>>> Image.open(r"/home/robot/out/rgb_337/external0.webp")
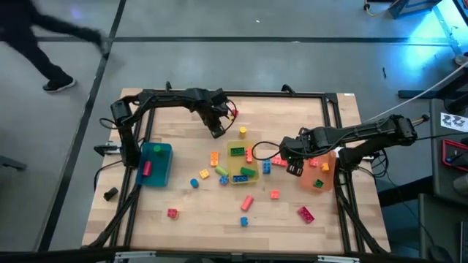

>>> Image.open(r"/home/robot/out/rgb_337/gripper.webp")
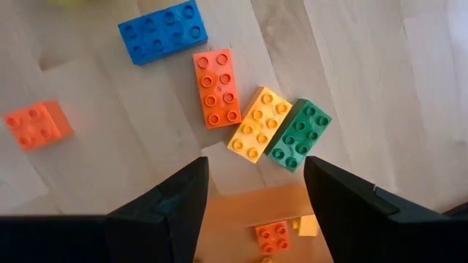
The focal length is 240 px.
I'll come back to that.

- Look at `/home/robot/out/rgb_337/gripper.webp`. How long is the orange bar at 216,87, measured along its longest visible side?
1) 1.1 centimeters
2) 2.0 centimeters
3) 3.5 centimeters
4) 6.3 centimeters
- 4
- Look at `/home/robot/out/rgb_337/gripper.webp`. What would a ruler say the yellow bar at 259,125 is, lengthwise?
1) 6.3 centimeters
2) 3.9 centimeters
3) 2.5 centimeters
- 1
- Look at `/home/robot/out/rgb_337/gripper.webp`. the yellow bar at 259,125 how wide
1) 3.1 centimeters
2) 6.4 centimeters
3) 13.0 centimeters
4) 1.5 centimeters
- 1
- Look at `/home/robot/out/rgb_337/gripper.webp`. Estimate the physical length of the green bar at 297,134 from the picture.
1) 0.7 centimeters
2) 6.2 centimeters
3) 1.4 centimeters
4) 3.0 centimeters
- 2
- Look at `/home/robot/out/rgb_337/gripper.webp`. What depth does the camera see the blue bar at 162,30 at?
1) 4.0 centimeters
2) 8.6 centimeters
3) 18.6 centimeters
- 3
